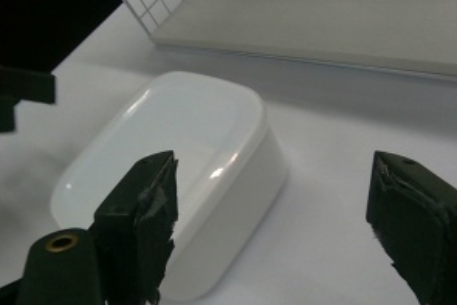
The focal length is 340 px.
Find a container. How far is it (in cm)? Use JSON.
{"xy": [206, 203], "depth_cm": 16.4}
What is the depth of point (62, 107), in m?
0.401
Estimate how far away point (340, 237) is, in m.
0.188
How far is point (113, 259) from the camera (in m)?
0.072
